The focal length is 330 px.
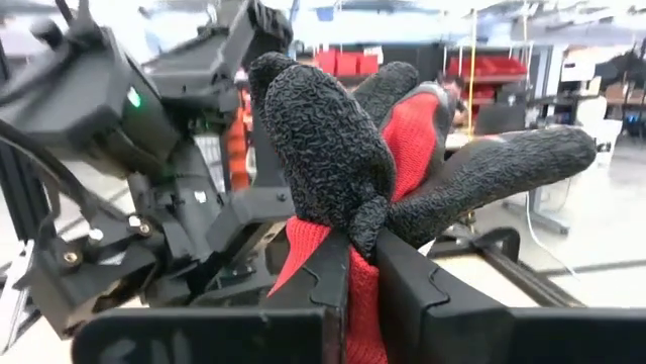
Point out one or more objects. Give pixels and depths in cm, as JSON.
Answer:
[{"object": "red-and-black glove", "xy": [384, 152], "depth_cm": 9.9}]

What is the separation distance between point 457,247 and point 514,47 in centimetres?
502.4

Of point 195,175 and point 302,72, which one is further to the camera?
point 195,175

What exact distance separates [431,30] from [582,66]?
2.023m

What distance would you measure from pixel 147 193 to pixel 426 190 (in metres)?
0.177

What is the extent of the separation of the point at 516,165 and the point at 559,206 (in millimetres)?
3749

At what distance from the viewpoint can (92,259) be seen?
16.9 cm

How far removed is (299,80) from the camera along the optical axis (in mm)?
97

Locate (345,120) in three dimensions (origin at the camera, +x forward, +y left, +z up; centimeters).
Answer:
(9.7, -0.6, 1.9)

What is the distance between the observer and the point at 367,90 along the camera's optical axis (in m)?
0.128

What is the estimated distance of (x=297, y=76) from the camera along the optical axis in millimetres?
97

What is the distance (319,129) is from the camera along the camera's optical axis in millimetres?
96

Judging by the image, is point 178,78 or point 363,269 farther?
point 178,78

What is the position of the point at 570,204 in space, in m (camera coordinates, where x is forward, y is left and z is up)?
(3.189, -2.415, -0.193)

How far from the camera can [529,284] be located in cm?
49.6

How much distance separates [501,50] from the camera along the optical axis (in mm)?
4483

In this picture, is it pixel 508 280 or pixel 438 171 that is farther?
pixel 508 280

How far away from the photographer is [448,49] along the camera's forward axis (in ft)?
14.937
